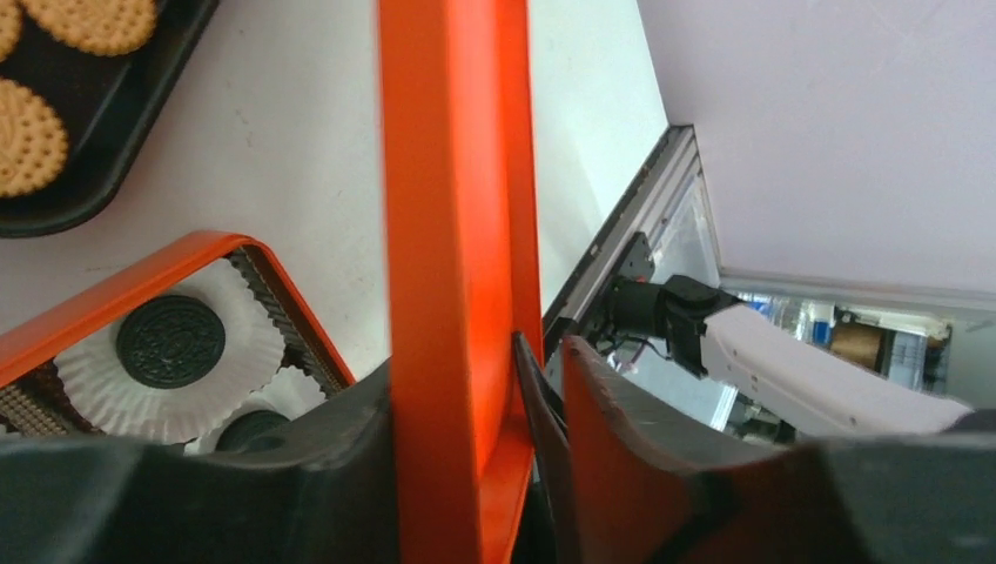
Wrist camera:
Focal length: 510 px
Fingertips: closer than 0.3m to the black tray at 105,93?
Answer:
Yes.
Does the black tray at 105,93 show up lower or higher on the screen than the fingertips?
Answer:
Higher.
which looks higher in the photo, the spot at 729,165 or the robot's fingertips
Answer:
The spot at 729,165.
